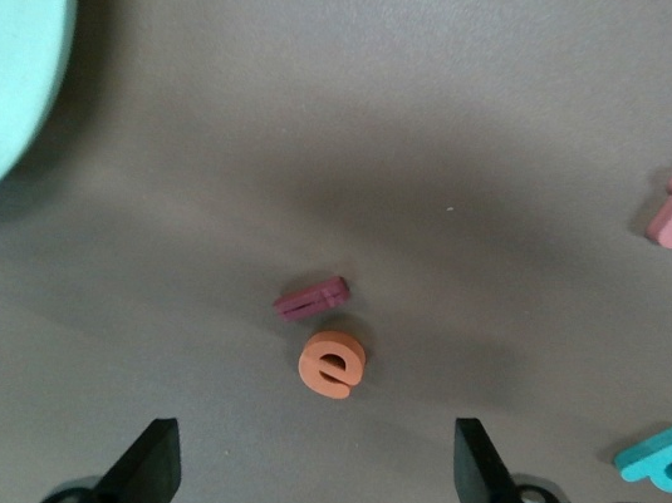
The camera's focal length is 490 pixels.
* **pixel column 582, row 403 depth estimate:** 19 centimetres.
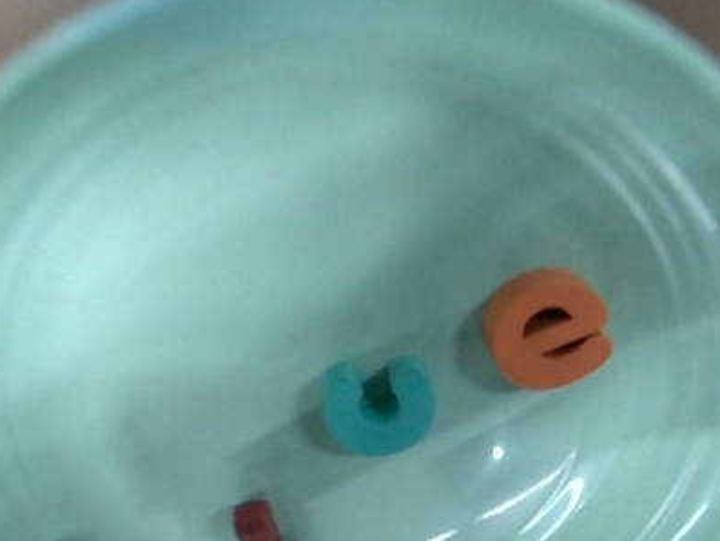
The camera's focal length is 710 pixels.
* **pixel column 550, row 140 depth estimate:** 14 centimetres.
